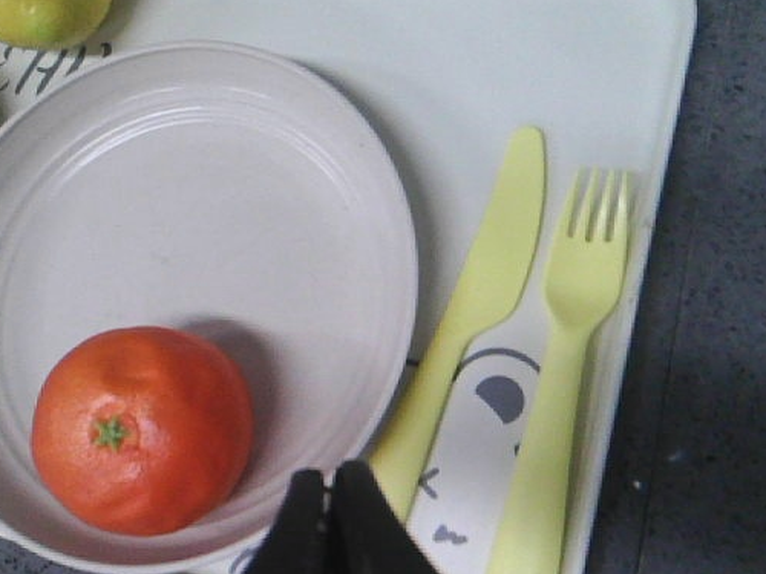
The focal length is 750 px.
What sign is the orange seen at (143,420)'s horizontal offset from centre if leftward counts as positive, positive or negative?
Positive

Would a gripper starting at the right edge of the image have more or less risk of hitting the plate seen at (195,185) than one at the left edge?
Less

